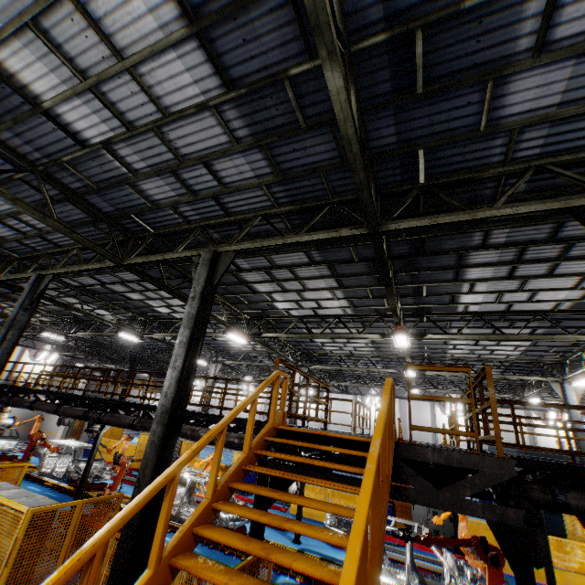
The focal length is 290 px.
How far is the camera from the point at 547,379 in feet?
51.8

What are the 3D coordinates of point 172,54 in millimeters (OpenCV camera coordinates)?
(-1843, -3651, 4484)

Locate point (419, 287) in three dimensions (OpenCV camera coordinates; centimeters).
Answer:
(449, -18, 1037)

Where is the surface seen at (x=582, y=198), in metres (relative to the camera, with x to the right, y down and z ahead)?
(4.69, -1.51, 4.73)

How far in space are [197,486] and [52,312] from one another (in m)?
15.4

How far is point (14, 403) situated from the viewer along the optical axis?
14.8m

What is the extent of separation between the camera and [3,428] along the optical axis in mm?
18188

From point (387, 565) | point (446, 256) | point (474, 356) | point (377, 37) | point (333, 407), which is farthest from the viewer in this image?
point (333, 407)

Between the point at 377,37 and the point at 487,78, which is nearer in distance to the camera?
the point at 377,37

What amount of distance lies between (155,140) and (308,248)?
473 centimetres

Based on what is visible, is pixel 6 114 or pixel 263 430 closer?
pixel 263 430

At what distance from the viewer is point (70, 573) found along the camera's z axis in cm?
229

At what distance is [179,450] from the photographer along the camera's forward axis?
2133 cm

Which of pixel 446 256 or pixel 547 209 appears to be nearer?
pixel 547 209

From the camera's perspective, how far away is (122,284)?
44.6 feet

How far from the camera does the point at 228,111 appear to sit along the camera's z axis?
521cm

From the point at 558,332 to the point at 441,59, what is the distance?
13449mm

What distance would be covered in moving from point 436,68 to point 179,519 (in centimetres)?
1476

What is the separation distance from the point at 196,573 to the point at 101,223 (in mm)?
9352

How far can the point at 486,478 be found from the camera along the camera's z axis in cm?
425

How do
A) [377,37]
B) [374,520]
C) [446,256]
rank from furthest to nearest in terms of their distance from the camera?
1. [446,256]
2. [377,37]
3. [374,520]

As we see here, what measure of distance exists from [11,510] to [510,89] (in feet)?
36.8

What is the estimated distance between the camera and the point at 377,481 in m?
3.19
